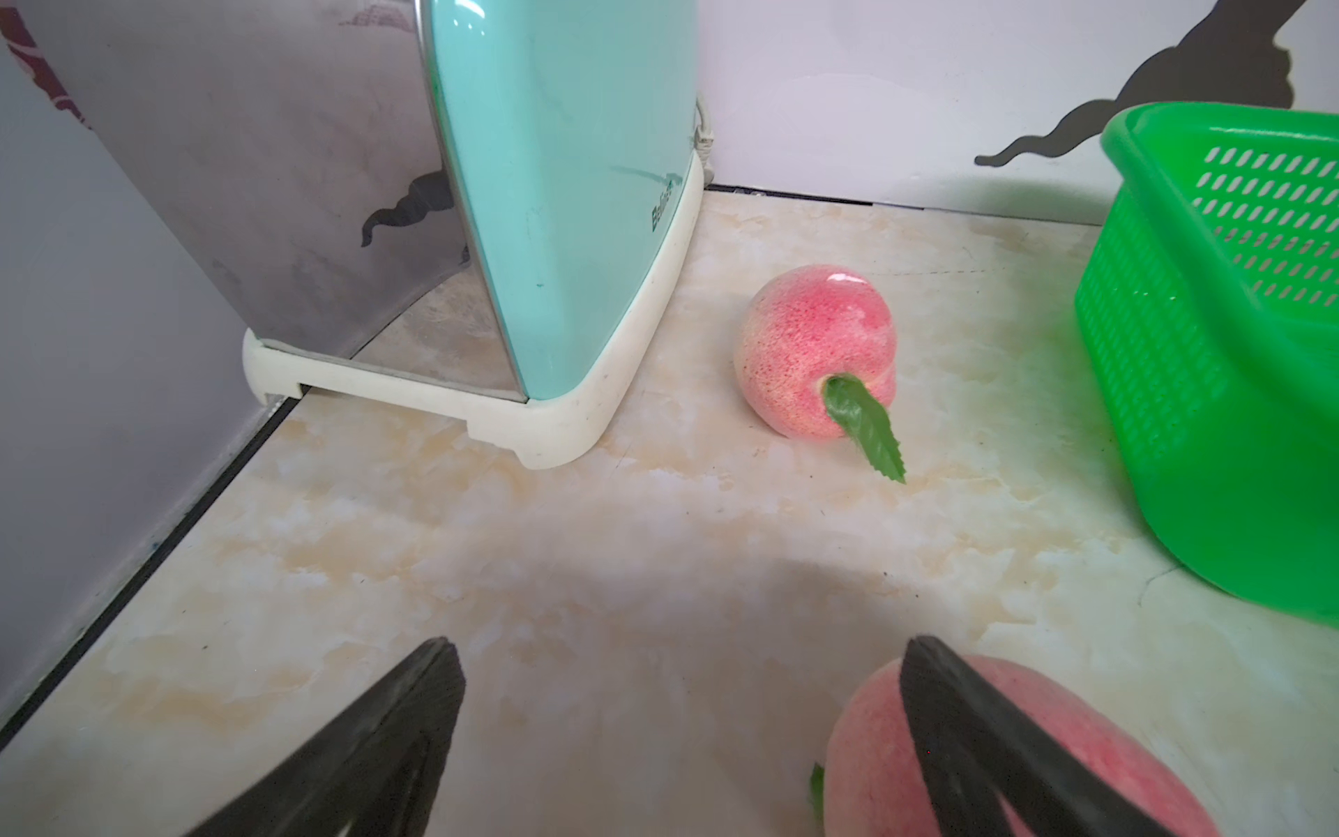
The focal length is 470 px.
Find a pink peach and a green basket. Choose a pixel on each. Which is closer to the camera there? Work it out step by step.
Pink peach: pixel (816, 333), depth ~ 18.1 cm
Green basket: pixel (1206, 303), depth ~ 14.8 cm
Comparison: 14.8 < 18.1
Closer to the camera: green basket
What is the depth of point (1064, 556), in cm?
19.0
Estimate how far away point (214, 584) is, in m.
0.177
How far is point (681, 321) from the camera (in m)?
0.278
